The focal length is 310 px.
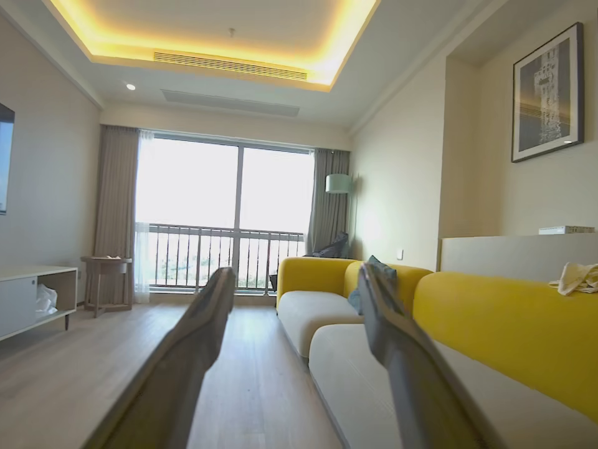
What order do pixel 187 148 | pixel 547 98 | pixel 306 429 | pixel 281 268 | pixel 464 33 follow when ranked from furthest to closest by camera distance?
pixel 187 148 > pixel 281 268 > pixel 464 33 > pixel 547 98 > pixel 306 429

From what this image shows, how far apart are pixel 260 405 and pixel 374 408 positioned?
2.428 feet

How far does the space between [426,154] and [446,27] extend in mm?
851

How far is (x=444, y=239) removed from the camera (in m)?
1.890

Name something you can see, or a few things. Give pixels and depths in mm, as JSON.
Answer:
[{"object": "yellow-backed sofa", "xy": [518, 337], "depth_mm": 1039}]

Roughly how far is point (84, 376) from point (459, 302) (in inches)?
74.30

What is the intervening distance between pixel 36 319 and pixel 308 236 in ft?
8.218

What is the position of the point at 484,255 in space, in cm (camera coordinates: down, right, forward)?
(16.0, 94.3, 156.7)

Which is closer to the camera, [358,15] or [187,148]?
[358,15]

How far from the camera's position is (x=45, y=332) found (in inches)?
85.75

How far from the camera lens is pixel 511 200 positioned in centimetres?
178.9

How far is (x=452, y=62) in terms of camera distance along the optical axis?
2091mm

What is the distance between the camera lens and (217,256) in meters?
3.542

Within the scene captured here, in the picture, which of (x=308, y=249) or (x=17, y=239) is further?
(x=308, y=249)

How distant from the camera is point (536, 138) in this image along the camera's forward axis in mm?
1648

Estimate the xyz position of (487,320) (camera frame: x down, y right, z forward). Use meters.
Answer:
(0.371, 0.725, 1.186)

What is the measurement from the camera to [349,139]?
3.662m

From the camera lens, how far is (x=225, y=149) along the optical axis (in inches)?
142.10
